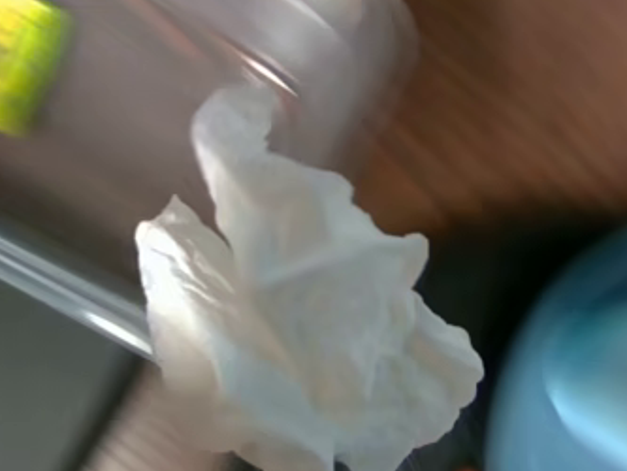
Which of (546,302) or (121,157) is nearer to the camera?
(121,157)

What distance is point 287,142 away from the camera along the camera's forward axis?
27.9 centimetres

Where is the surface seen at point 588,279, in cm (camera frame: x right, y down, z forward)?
(11.8, 1.9, 26.2)

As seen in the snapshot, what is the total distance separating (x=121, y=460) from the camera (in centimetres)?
25.6

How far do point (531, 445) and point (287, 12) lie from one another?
0.230 metres

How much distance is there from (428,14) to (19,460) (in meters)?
0.270

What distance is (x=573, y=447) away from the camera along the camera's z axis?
0.288m

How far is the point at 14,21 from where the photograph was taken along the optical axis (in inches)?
9.92

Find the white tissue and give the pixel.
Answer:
(302, 345)

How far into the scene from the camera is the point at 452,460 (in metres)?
0.279

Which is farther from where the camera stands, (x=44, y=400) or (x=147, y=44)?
(x=147, y=44)

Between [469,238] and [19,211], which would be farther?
[469,238]

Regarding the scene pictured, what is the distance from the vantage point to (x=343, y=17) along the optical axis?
0.288 meters

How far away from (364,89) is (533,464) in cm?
19.3

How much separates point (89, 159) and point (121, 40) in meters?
0.054

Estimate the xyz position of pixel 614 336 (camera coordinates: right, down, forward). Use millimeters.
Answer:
(123, 41, 247)

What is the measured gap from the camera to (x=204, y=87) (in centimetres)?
27.5

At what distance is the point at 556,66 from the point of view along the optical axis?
305 mm
